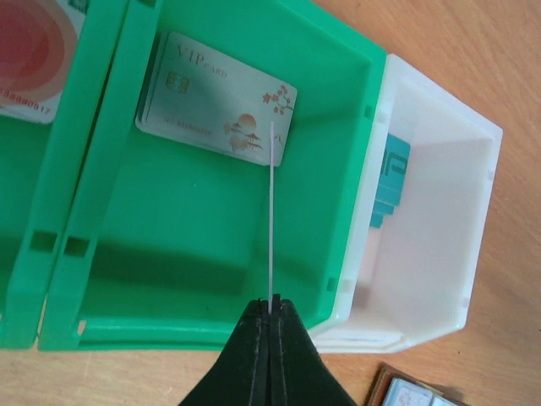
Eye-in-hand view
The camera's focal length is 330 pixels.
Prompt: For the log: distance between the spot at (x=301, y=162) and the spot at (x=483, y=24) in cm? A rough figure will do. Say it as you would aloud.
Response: Thirty centimetres.

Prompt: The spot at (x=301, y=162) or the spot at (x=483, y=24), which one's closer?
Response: The spot at (x=301, y=162).

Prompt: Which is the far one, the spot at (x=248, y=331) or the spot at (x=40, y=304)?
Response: The spot at (x=40, y=304).

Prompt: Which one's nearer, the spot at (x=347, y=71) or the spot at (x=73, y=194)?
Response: The spot at (x=73, y=194).

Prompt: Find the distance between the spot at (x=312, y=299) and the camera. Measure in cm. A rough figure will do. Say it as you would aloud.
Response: Sixteen centimetres.

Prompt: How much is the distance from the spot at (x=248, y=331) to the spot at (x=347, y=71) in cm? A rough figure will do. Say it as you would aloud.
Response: Fifteen centimetres.

